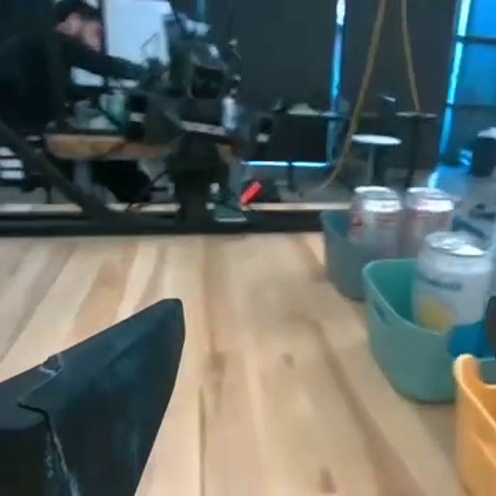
[request] Can you tell me the distance from the gripper's fingers to the silver can at [455, 263]? (in cm) Tell me briefly.
[reply] About 29.1 cm from the silver can at [455, 263].
[request] Check the distance from my fingertips to the orange bin at [495, 445]. (in cm) Tell me briefly.
[reply] Looks like 19.4 cm.
[request] Tell me whether the lighter teal bin at [415, 352] is left or right of the end effector. Tell me briefly.
[reply] That's right.
[request] What is the projected distance from the fingertips to the lighter teal bin at [415, 352] along the approach direction? (in cm) Tell me briefly.
[reply] 21.0 cm forward.
[request] How far is the lighter teal bin at [415, 352] displaced vertically from the end effector's aim, in the end effector frame? (in cm) Tell me briefly.
[reply] Offset is 14.9 cm down.
